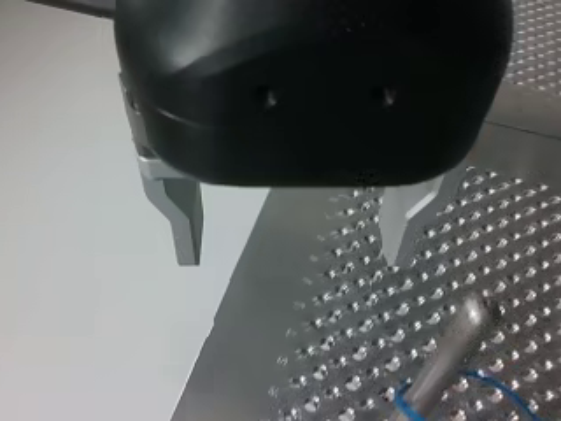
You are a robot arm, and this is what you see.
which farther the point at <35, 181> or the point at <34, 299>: The point at <35, 181>
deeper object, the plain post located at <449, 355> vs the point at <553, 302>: The point at <553, 302>
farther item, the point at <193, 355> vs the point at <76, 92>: The point at <76, 92>
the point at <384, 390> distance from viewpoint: 311 mm
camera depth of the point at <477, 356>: 332 mm
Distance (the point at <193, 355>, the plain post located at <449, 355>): 182 mm
